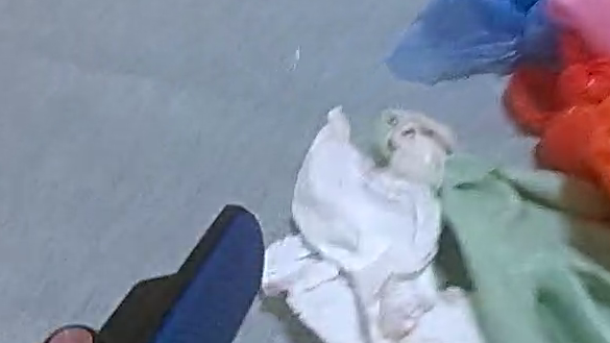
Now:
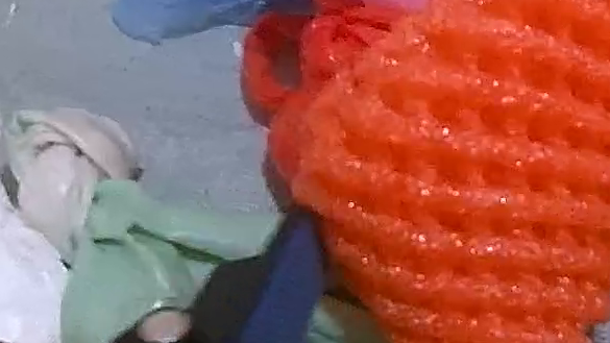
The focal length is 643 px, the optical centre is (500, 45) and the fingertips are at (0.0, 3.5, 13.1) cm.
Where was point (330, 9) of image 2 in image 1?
[577, 60]
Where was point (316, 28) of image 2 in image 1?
[572, 71]
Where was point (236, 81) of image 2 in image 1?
[499, 108]
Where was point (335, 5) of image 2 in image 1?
[581, 58]
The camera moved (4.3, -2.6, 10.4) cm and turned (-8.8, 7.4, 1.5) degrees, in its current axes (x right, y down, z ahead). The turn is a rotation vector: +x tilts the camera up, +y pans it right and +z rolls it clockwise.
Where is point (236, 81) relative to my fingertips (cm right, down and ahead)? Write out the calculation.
In image 1: (499, 108)
Lens distortion: too large to triangulate
Estimated depth ≈ 18.4 cm
Right of the camera ≈ -8.1 cm
Down from the camera ≈ 1.1 cm
From the fingertips = (right, down, depth) - fingertips = (-8.1, 1.1, 18.4) - (0.0, 3.5, 13.1) = (-8.1, -2.4, 5.3) cm
Between the fingers? no
